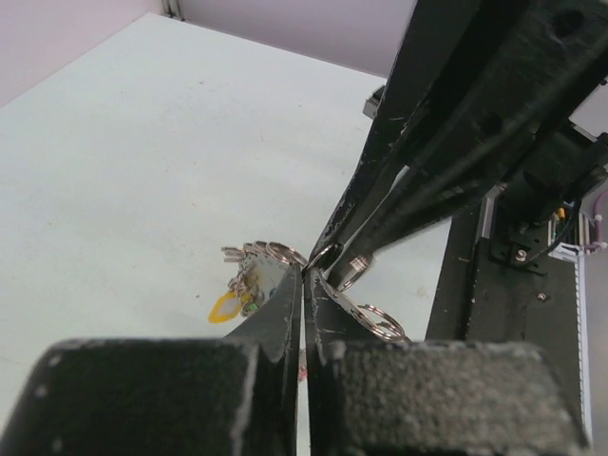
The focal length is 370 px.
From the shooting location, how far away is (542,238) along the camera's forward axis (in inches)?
18.75

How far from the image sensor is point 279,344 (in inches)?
2.93

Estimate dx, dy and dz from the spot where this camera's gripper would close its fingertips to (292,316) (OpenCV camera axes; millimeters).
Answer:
(-2, 4, -56)

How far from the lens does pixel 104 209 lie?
1.570ft

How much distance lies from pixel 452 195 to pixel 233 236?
0.353m

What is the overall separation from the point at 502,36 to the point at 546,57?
0.015 metres

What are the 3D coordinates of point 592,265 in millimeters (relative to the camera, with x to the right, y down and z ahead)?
(367, 45, 473)

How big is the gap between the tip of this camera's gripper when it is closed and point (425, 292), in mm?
326

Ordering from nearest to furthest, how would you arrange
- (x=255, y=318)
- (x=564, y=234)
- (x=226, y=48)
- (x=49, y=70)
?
(x=255, y=318)
(x=564, y=234)
(x=49, y=70)
(x=226, y=48)

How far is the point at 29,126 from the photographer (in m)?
0.558

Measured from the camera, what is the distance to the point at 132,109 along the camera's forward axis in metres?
0.599

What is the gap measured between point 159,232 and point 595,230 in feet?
1.903

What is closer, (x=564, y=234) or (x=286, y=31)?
(x=564, y=234)

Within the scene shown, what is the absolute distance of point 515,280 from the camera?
0.447 meters

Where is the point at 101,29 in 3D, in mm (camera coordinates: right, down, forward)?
(-389, -379, 692)

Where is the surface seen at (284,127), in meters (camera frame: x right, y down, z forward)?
(-0.037, -0.166, 0.597)

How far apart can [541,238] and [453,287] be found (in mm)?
141

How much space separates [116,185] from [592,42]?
1.726ft

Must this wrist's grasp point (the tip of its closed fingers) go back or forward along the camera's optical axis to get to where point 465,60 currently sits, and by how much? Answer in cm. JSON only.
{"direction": "back", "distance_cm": 2.8}

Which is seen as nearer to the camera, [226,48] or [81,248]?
[81,248]

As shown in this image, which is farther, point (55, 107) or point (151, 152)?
point (55, 107)

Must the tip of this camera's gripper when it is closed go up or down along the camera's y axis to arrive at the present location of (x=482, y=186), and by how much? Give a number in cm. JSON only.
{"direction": "up", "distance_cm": 3.6}

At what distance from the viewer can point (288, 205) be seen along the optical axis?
0.501 metres

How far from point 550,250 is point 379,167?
42.8cm

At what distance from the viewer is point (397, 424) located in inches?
1.20

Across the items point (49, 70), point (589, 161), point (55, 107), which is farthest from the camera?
point (49, 70)

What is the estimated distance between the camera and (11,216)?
46.3 cm
